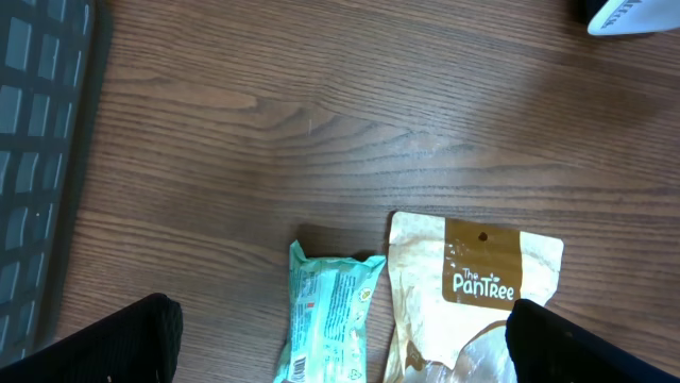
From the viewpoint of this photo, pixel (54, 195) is 242 millimeters away.
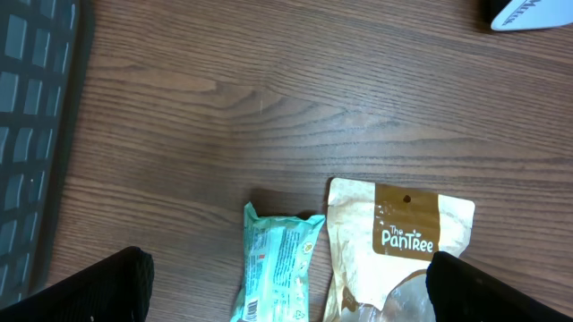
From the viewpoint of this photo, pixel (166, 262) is 298 millimeters away.
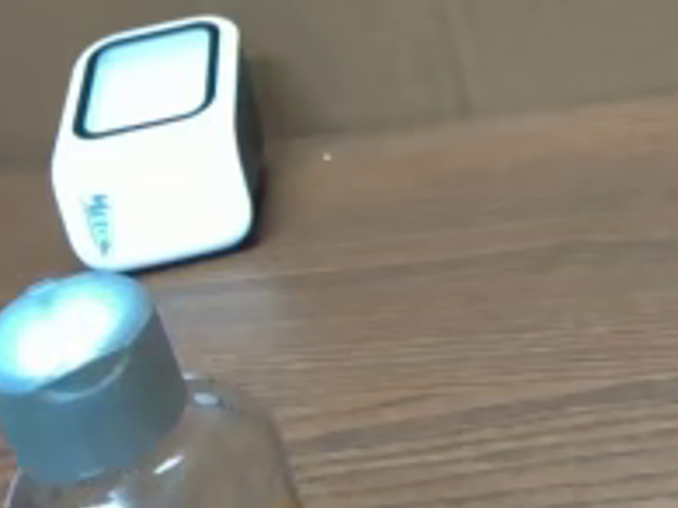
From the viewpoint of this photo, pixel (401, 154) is 632 millimeters away.
